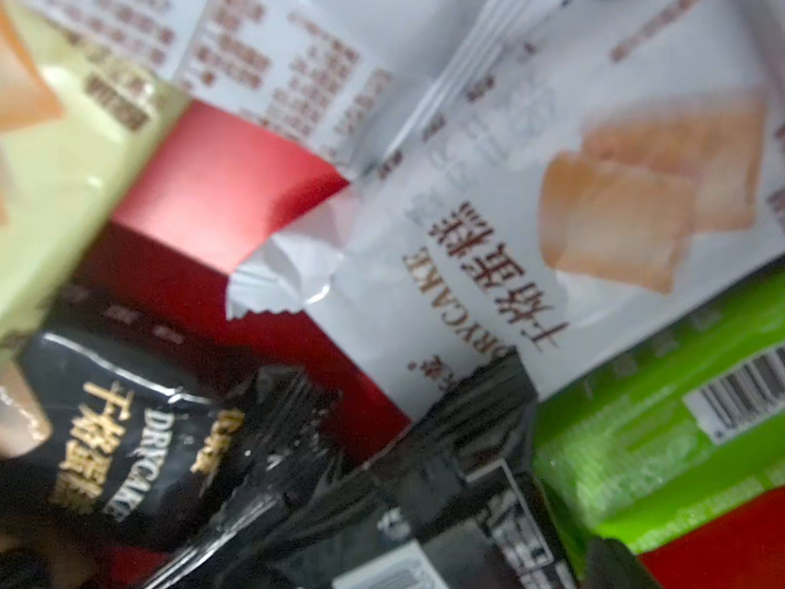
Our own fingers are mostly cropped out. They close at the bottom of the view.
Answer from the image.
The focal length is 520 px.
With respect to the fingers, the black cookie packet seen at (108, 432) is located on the left.
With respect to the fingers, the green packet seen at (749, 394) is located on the right.
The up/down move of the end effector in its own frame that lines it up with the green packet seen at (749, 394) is 28 mm up.
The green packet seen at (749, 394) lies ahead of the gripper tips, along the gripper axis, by 11 mm.
